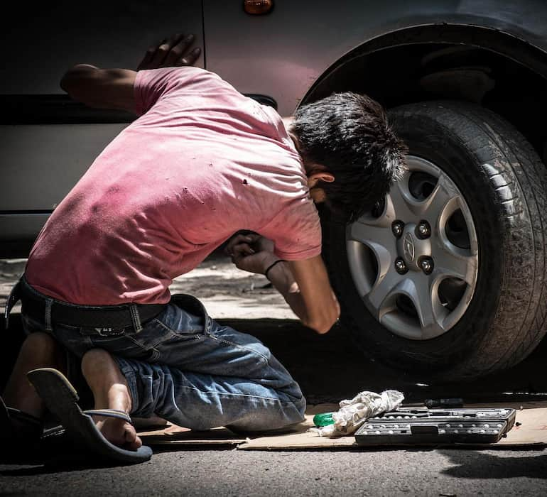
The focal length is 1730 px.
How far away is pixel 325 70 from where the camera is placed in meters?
5.77

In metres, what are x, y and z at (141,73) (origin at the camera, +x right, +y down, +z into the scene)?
(-0.39, -0.51, 5.04)

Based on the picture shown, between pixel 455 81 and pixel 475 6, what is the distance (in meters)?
0.62

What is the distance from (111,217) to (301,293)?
28.3 inches

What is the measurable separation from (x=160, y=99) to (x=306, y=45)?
3.69 ft

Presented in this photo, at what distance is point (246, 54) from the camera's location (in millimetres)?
5840

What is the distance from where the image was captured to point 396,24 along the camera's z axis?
5.58m

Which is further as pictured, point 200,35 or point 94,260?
point 200,35

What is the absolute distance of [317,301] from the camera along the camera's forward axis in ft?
15.6

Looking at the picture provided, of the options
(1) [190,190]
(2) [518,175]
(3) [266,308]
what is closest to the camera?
(1) [190,190]

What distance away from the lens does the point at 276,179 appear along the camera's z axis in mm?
4395

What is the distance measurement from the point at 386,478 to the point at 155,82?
1.52 meters

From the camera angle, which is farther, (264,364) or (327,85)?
(327,85)

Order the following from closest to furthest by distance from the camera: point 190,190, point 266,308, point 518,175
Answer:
point 190,190 → point 518,175 → point 266,308

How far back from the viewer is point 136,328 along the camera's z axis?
4.39m

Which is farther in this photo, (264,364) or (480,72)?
(480,72)

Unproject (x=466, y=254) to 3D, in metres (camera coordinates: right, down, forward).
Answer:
(0.61, 0.02, 5.47)

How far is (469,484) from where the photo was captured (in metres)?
3.80

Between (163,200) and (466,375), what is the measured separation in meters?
1.65

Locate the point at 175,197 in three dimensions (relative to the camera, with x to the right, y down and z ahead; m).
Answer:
(-0.24, -0.13, 4.25)

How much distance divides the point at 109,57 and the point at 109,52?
17mm

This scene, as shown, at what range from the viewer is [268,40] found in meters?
5.80

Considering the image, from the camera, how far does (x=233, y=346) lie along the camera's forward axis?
4.77 meters
